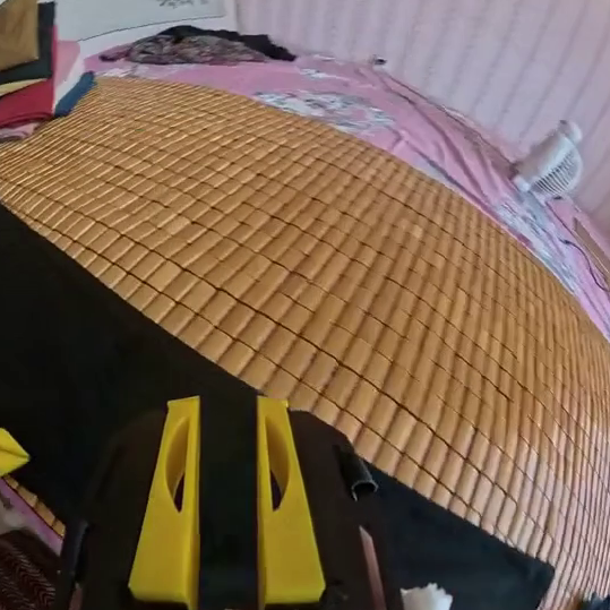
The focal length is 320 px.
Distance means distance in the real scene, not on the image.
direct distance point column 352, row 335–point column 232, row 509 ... 23 centimeters
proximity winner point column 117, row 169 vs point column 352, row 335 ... point column 352, row 335
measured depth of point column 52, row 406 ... 22 centimeters
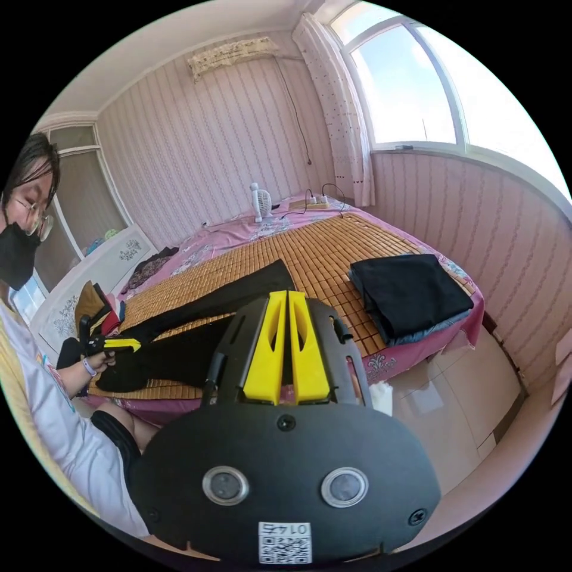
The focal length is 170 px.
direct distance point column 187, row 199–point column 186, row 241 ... 56 centimeters
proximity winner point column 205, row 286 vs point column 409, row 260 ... point column 409, row 260
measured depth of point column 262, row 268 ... 74 centimeters
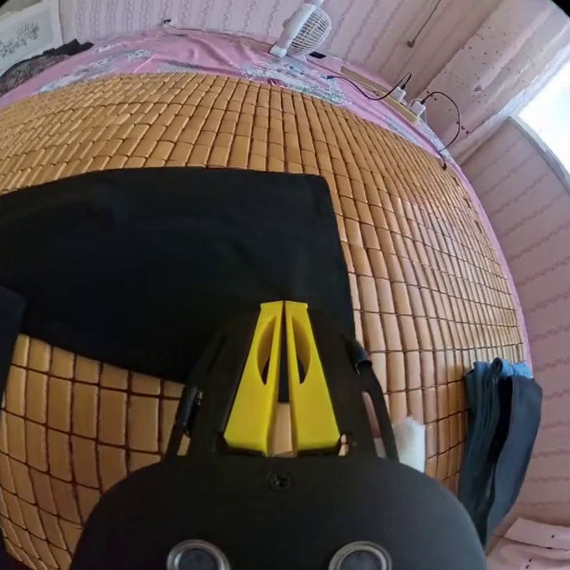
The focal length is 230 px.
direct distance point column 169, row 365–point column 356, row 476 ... 15 centimeters
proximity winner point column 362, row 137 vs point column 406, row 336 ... point column 406, row 336
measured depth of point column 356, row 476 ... 4 centimeters
